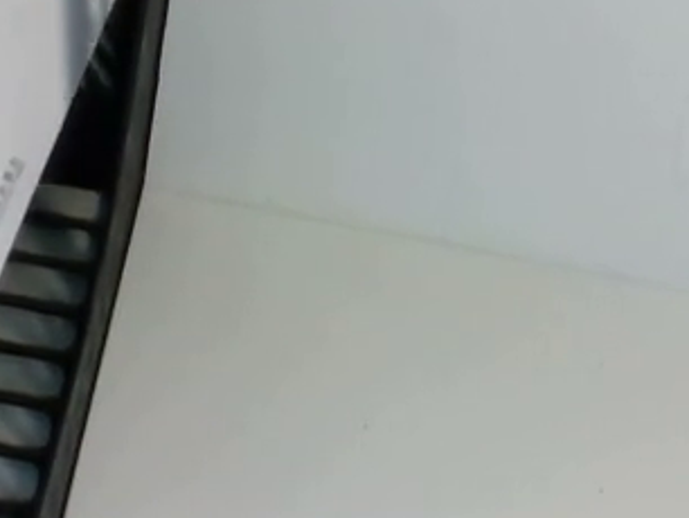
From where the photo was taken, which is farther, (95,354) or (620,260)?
(620,260)

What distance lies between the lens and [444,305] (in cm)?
62.0

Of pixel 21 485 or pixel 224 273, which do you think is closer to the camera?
pixel 21 485

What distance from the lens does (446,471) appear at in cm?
56.5

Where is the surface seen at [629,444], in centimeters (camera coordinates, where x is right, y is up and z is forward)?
(12.0, -7.9, 59.6)

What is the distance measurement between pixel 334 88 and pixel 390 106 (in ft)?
0.08

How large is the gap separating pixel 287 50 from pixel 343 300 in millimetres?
116

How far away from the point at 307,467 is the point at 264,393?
0.04 meters

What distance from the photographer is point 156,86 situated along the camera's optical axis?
56.2 cm

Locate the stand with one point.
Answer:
(91, 284)

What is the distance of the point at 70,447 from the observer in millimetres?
497

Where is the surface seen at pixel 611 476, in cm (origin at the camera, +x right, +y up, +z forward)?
(11.0, -9.1, 58.4)

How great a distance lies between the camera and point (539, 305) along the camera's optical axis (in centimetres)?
63.2

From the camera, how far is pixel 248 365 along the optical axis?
57.5cm

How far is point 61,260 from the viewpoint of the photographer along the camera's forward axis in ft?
1.90

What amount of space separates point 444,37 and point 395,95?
0.04 metres

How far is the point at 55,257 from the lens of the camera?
579mm
